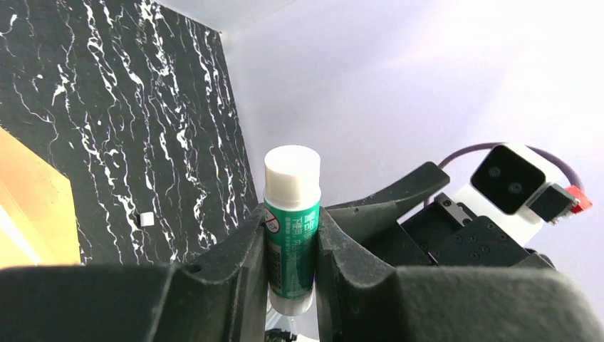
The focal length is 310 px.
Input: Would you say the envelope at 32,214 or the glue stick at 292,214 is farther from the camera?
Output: The envelope
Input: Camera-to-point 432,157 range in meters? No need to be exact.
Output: Approximately 0.70 m
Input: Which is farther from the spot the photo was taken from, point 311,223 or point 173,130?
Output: Point 173,130
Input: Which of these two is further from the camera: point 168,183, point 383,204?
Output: Point 168,183
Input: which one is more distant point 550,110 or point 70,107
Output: Point 550,110
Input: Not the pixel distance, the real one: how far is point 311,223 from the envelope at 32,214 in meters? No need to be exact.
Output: Approximately 0.42 m
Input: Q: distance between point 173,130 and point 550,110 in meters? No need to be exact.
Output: Approximately 0.74 m
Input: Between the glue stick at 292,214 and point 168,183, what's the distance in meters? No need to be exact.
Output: Approximately 0.53 m
